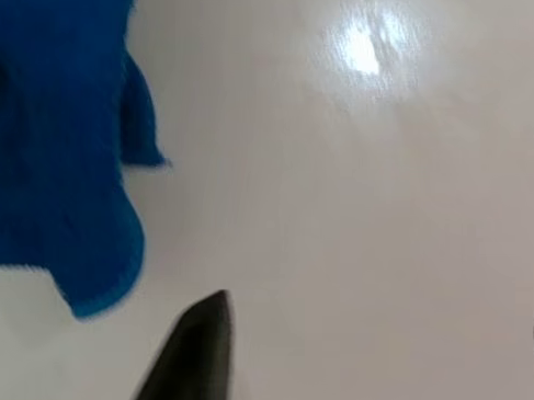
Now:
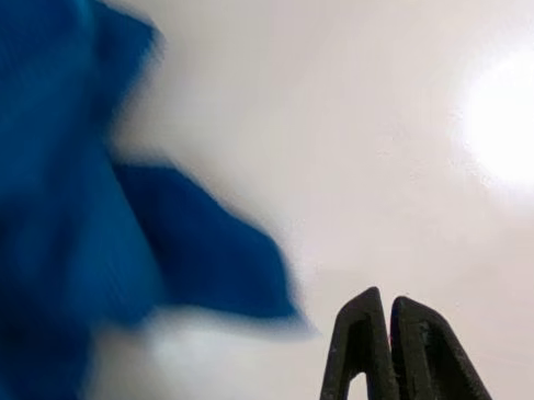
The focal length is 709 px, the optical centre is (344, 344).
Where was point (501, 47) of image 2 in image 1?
out of view
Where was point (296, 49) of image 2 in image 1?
out of view
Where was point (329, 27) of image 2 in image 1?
out of view
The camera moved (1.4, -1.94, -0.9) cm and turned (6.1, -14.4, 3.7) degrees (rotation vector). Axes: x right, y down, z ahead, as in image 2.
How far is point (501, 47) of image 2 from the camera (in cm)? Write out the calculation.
Same point in image 1: out of view, so can't triangulate
Depth by eye ≈ 23.3 cm
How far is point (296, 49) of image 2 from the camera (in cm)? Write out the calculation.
Same point in image 1: out of view, so can't triangulate
Depth by eye ≈ 23.4 cm
